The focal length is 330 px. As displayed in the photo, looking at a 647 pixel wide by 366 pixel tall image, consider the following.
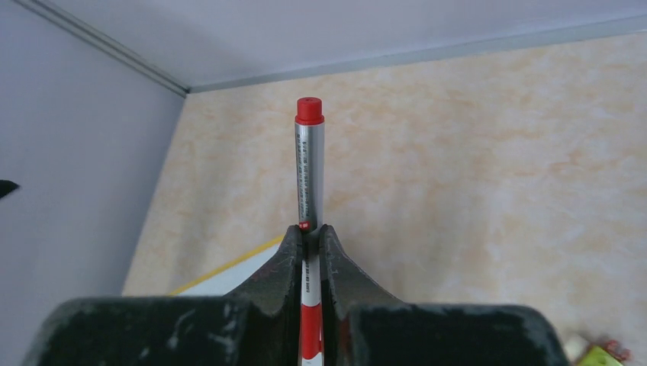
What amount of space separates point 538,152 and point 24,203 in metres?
0.960

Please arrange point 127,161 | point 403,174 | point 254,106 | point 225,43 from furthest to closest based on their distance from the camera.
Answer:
point 127,161 > point 254,106 > point 225,43 > point 403,174

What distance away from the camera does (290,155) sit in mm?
642

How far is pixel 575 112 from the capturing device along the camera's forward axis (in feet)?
1.327

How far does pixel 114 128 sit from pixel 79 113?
81mm

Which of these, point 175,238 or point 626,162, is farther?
point 175,238

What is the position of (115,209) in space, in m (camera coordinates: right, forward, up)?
(-0.537, 0.844, -0.062)

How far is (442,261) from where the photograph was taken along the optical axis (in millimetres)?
438

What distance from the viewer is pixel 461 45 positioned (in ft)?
1.685

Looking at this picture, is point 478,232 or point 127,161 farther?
point 127,161

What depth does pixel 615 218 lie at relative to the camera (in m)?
0.356

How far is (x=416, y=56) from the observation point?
552mm

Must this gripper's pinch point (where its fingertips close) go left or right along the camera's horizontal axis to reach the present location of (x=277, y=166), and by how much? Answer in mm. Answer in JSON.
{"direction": "left", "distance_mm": 88}

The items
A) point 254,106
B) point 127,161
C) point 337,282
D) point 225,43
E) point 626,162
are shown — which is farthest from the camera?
point 127,161

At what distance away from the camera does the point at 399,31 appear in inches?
20.88

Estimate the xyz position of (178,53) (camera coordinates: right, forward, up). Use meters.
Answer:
(-0.347, 0.780, 0.314)

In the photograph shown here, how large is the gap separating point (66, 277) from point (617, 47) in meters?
1.106

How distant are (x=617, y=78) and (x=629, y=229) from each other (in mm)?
183

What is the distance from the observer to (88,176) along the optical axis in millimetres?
789

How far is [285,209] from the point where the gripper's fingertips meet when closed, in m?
0.466

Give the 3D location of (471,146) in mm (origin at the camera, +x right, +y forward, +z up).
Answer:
(208, 461, 54)

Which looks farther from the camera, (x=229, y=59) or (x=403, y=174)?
(x=229, y=59)

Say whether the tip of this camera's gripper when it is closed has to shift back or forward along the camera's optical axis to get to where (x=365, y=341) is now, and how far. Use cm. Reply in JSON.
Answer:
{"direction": "back", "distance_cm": 11.7}

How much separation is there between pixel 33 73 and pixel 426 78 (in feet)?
2.633

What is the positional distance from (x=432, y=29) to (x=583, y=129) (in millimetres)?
253

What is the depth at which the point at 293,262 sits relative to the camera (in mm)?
95

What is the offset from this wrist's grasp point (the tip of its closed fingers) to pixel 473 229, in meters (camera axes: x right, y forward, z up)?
(0.200, 0.280, -0.037)
